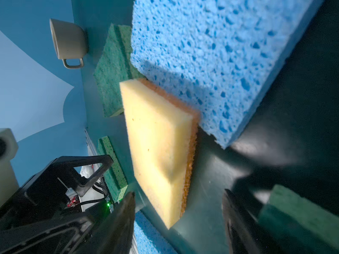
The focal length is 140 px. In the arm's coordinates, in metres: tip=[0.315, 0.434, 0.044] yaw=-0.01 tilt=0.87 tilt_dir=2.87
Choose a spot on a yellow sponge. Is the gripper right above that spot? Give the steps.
Yellow sponge: at (160, 149)
Going straight down, the gripper lands at: (203, 182)
Error right in the picture: about -0.014 m
Error up in the picture: about 0.032 m
Picture right, in the arm's axes = (cos(yaw), sin(yaw)) = (cos(-0.01), sin(-0.01)) = (1.000, -0.010)
Picture up, in the arm's axes = (-sin(yaw), cos(yaw)) = (0.010, 1.000)
Move = error right * picture right + error up * picture up = -0.014 * (1.000, -0.010) + 0.032 * (0.010, 1.000) = (-0.014, 0.032) m
Goal = tip + move = (0.315, 0.434) + (-0.014, 0.032) = (0.301, 0.466) m
Length of the move = sqrt((-0.014)^2 + 0.032^2) = 0.035 m
Lined up (within 0.02 m)? 0.035 >= 0.02, so no
